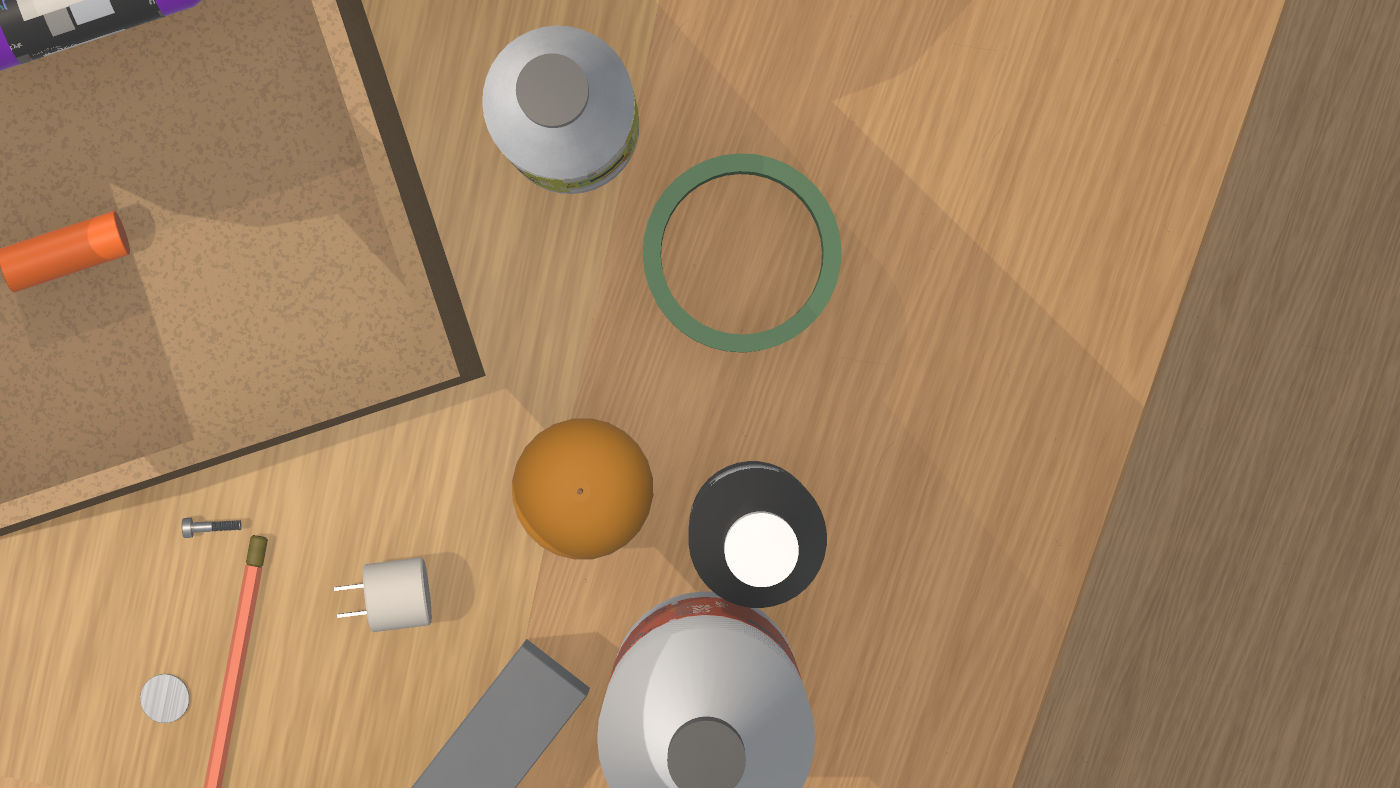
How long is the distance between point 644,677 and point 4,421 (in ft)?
1.325

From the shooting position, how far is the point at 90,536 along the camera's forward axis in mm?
1594

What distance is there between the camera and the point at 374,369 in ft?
5.217

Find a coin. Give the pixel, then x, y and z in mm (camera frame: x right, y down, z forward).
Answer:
[164,698], at (-253, 144, 1592)

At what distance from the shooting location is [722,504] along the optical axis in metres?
1.433

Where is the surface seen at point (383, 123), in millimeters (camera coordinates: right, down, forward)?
(-138, -118, 1465)

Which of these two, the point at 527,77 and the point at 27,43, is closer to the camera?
the point at 527,77

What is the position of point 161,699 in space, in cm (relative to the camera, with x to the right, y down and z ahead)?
(-25.4, 14.4, 159.2)

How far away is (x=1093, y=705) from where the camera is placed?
2361mm

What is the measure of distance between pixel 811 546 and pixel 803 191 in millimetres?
208

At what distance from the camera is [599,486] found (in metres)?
1.534

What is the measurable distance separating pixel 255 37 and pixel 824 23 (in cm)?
26.8

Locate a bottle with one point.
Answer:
(705, 701)

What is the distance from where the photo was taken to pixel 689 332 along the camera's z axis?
1.569 meters

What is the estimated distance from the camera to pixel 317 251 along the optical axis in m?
1.590

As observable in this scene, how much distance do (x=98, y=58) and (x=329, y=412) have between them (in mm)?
267

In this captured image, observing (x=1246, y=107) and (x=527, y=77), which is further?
(x=1246, y=107)

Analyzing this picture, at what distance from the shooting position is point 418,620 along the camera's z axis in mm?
1571
